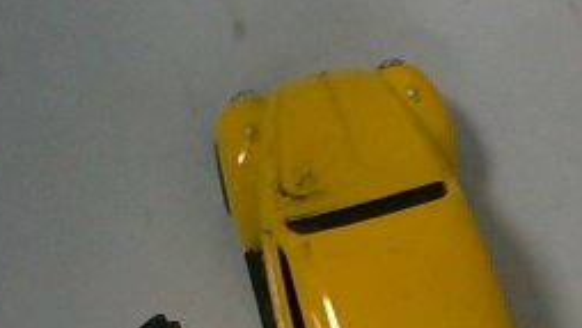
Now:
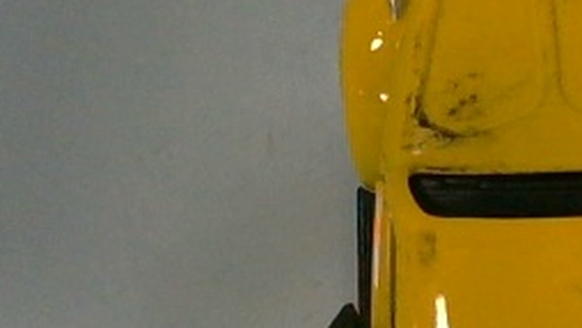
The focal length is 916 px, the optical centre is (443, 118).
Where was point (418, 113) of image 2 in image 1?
[280, 189]
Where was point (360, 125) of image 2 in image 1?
[242, 205]
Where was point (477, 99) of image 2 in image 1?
[311, 174]
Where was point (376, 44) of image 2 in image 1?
[242, 158]
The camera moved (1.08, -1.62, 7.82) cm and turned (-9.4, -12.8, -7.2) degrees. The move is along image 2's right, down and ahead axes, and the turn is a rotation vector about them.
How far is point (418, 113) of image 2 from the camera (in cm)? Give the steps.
In image 1: (280, 189)
Lens distortion: small
With the camera's turn undone = (280, 189) rotated by (9.4, 12.8, 7.2) degrees = (488, 30)
Disparity in y = 30 - 113 = -83 px
Pixels from centre = 30 - 118 = -88 px
Depth = (focal length * move down - pixels from centre * move ahead) / disparity = (916 * (-1.62) - (-88) * 7.82) / (-83) = (-1483.92 - (-688.16)) / (-83) = -795.76 / (-83) = 9.6 cm
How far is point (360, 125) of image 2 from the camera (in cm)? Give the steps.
In image 1: (242, 205)
Lens distortion: small
With the camera's turn undone = (242, 205) rotated by (9.4, 12.8, 7.2) degrees = (450, 41)
Disparity in x = 450 - 360 = 90 px
Pixels from centre = 450 - 443 = 7 px
Depth = (focal length * move right - pixels from centre * move ahead) / disparity = (916 * 1.08 - 7 * 7.82) / 90 = (989.28 - 54.74) / 90 = 934.54 / 90 = 10.4 cm
